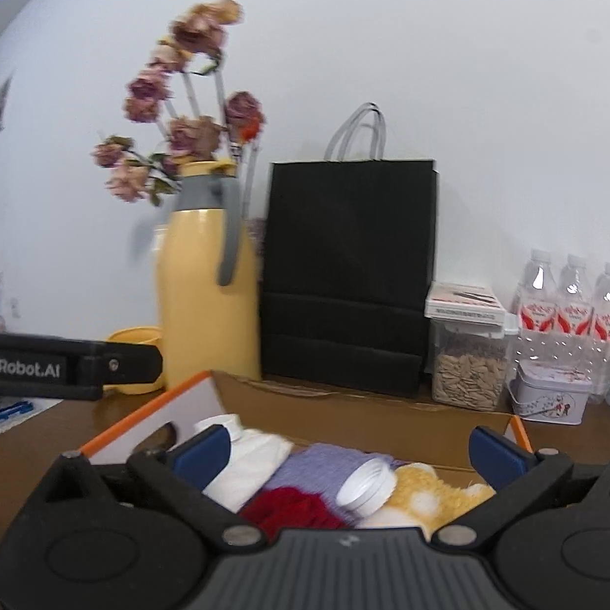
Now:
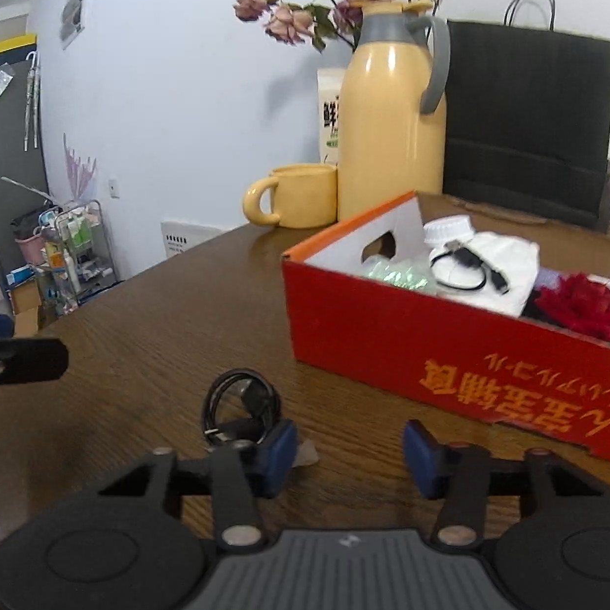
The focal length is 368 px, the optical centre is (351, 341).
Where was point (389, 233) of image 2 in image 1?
[169, 424]
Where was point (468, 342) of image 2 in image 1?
hidden
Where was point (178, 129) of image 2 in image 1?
[65, 260]
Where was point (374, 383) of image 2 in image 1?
hidden
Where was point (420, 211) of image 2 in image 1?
[215, 391]
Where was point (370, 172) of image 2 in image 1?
[182, 345]
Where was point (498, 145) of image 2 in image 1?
[318, 295]
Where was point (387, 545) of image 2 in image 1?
on the gripper
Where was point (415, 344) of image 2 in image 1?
hidden
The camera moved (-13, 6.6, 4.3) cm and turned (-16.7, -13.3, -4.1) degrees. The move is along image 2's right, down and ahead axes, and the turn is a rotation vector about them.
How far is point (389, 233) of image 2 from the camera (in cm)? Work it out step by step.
Match in image 1: (169, 424)
Lens distortion: too large to triangulate
Depth by eye ~ 31.5 cm
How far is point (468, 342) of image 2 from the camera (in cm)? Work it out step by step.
Match in image 1: hidden, so can't triangulate
Depth by eye ~ 16.8 cm
